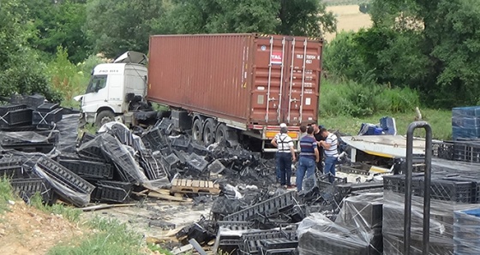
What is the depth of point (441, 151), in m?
9.18
